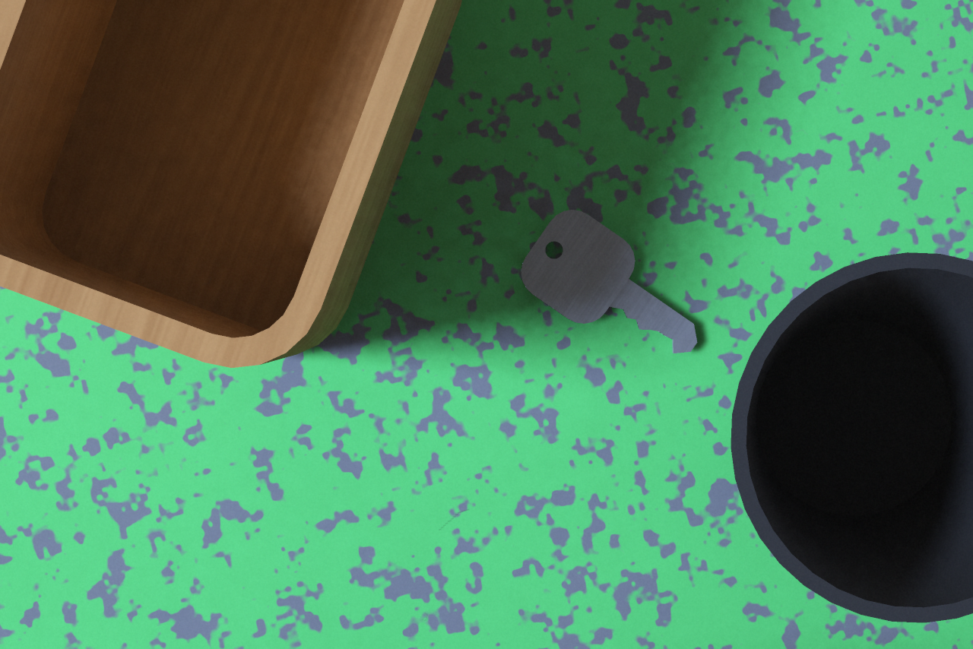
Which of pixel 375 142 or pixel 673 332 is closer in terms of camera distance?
pixel 375 142

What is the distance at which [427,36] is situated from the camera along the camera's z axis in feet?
1.464

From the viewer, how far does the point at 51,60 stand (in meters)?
0.472

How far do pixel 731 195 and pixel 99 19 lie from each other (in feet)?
0.483

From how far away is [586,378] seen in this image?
51.9cm

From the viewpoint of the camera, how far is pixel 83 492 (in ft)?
1.703

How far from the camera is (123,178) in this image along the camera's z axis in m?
0.515

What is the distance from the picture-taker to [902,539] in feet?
1.608

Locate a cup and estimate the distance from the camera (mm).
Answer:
(866, 438), 515 mm

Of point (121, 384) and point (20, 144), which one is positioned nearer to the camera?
point (20, 144)

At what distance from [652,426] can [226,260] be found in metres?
0.104

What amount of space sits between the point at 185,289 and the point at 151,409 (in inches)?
1.13

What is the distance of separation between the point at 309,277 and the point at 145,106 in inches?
3.97

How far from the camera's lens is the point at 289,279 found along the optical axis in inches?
20.30

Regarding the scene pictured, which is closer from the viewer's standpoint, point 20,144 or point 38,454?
point 20,144

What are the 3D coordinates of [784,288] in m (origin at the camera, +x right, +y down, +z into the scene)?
(0.068, -0.008, 0.519)

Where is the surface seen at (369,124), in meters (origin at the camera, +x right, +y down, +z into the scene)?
(-0.022, -0.038, 0.433)

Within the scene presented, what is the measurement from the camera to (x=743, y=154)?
0.518 meters
